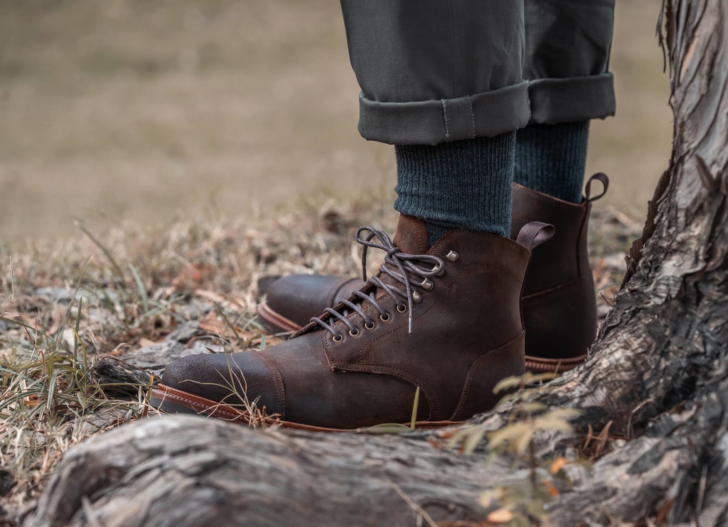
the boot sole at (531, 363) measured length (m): 0.31
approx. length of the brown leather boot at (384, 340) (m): 0.34
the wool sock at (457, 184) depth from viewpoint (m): 0.80
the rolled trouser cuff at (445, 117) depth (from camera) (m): 0.77
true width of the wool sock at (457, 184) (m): 0.09
